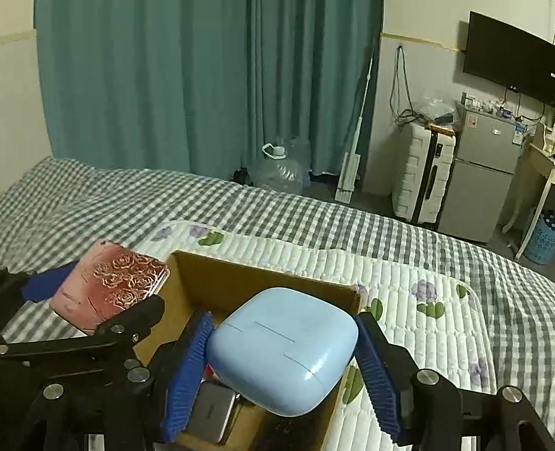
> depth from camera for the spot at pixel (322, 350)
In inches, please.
3.7 in.
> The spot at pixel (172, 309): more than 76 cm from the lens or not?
no
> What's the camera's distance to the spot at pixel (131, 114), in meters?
Around 1.213 m.
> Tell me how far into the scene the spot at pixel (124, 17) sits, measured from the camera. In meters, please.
It's roughly 0.962 m from the lens.
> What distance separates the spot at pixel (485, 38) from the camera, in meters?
About 1.317 m.
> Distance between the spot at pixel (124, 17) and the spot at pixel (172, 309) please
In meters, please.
Roughly 1.278 m in a straight line.
